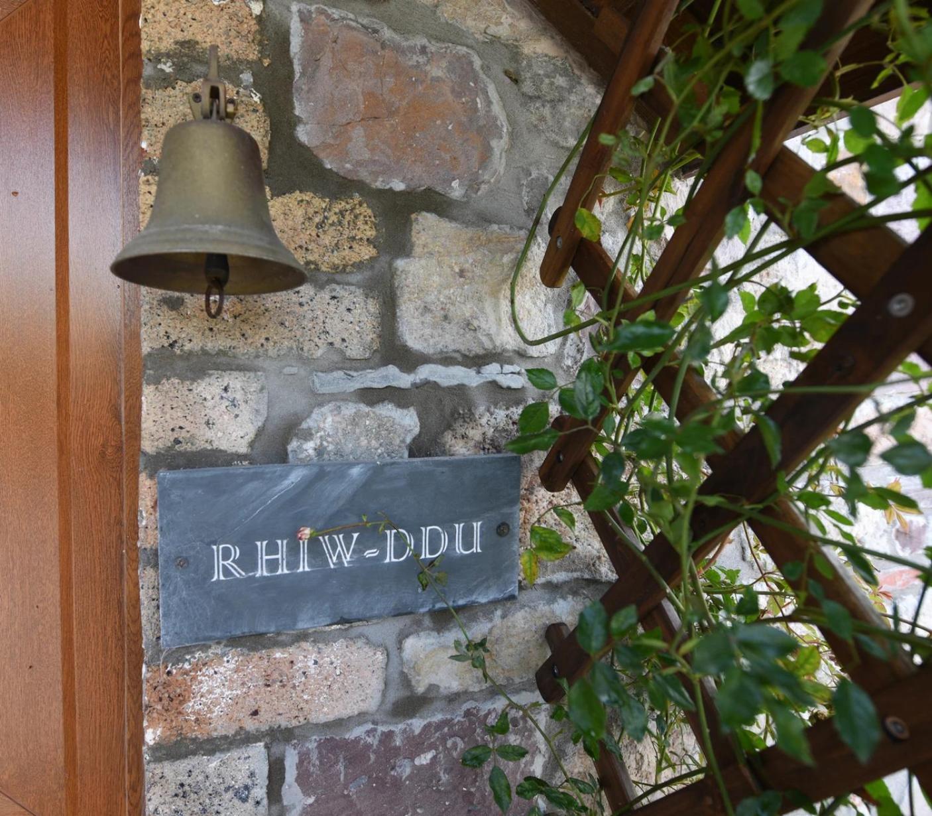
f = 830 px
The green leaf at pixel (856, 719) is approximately 24 mm in width.
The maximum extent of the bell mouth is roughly 160 mm.
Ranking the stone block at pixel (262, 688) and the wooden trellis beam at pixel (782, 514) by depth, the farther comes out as the stone block.
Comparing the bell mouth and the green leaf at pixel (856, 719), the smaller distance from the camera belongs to the green leaf.
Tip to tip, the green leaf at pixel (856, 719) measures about 49 mm.
